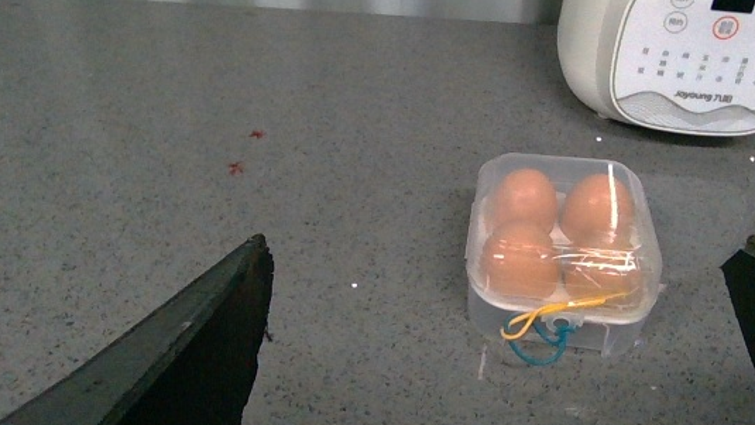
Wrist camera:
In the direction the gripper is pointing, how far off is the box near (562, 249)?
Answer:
0.142 meters
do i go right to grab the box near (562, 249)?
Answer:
Yes
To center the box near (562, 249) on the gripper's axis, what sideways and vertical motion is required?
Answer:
Right by 0.049 meters, then down by 0.122 meters
